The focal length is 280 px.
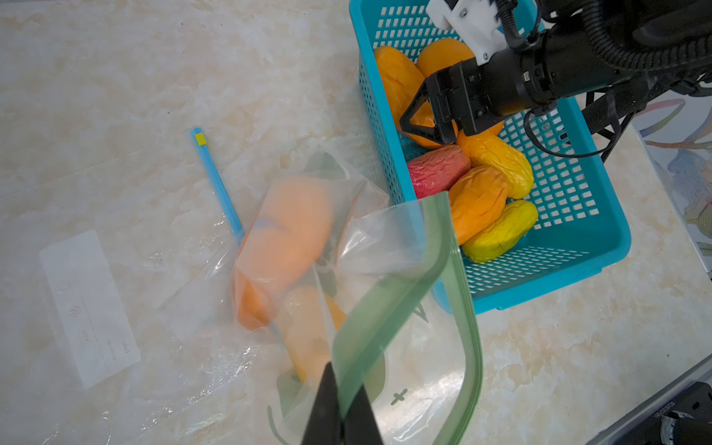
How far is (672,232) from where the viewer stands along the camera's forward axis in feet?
1.676

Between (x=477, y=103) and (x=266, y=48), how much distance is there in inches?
11.25

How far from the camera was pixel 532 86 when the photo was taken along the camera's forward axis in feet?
0.780

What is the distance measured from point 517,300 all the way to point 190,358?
13.02 inches

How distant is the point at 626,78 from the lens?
0.649ft

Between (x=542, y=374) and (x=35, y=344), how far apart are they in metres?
0.570

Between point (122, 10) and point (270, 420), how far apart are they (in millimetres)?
490

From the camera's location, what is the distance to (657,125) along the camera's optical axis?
1.915 feet

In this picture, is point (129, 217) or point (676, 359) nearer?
point (129, 217)

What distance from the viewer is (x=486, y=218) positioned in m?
0.339

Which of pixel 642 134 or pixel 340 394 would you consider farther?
pixel 642 134

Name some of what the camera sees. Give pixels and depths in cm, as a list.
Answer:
- white label (86, 305): 27.1 cm

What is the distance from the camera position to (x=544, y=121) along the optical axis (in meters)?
0.376

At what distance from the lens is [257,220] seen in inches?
11.78

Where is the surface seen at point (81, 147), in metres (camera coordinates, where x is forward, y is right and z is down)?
(0.297, -0.304, -0.077)

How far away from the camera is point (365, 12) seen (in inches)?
12.71

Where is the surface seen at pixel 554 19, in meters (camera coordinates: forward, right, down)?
(0.210, 0.143, -0.137)

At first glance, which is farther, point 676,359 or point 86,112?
point 676,359
